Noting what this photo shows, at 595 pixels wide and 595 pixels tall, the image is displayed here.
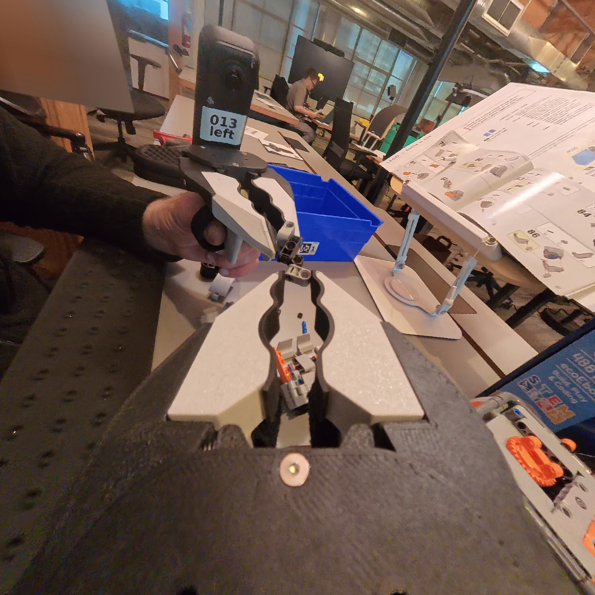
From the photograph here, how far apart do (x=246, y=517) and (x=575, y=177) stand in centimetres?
50.5

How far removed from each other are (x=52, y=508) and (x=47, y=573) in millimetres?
174

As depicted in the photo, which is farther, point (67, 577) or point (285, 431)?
point (285, 431)

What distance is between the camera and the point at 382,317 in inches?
16.75

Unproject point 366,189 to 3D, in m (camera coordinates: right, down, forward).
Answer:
(0.887, -1.385, 3.212)

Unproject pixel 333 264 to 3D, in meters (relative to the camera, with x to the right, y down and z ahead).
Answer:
(0.075, -0.067, 0.512)

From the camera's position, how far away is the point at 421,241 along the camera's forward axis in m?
2.446

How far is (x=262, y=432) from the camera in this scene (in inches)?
9.18

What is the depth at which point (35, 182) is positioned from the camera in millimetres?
301

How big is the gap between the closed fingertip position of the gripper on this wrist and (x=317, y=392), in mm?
136

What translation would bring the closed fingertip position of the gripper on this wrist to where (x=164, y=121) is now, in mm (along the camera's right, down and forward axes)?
(-505, -654, 797)

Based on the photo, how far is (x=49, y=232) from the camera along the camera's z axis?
588mm

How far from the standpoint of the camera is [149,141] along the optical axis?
8.128 feet

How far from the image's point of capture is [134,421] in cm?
6.1

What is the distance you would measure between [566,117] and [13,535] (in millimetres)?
744

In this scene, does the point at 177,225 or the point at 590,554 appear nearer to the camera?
the point at 590,554

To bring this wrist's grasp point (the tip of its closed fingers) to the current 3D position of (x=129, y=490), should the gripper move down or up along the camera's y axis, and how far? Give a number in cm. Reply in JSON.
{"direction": "down", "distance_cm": 5.1}

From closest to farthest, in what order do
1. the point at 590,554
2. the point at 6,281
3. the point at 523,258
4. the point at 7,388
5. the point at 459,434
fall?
1. the point at 459,434
2. the point at 590,554
3. the point at 7,388
4. the point at 6,281
5. the point at 523,258

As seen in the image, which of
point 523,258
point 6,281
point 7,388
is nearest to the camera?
point 7,388

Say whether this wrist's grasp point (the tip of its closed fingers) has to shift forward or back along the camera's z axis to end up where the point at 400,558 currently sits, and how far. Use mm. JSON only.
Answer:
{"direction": "back", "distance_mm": 113}

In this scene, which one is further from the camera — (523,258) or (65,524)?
(523,258)

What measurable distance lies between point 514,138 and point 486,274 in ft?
7.991

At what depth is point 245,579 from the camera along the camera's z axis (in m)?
0.037

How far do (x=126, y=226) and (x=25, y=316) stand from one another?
0.135 metres

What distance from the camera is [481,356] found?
433mm

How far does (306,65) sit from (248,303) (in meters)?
6.328

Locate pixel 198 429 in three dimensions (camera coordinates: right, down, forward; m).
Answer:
(-0.024, 0.032, 0.060)
